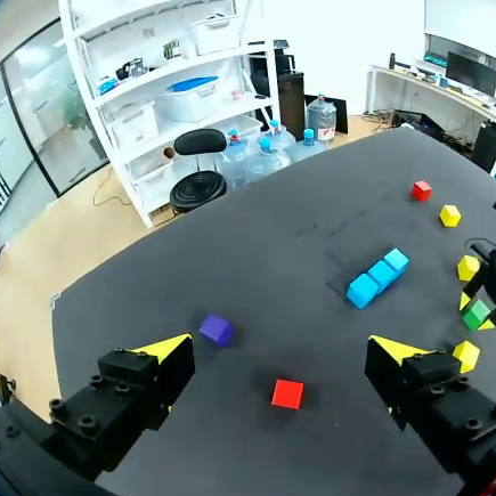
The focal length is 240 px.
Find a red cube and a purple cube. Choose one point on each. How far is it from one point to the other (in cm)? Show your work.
Red cube: at (289, 392), depth ≈ 22.7 cm
Purple cube: at (217, 330), depth ≈ 27.8 cm
Gap in the image plane ≈ 10.3 cm
Depth gap = 27.8 − 22.7 = 5.1 cm
Total distance = √(gap in the image plane² + depth gap²) = √(10.3² + 5.1²) = 11.5 cm
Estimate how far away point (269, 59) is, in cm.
116.6
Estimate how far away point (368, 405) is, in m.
0.229
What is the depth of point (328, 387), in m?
0.250
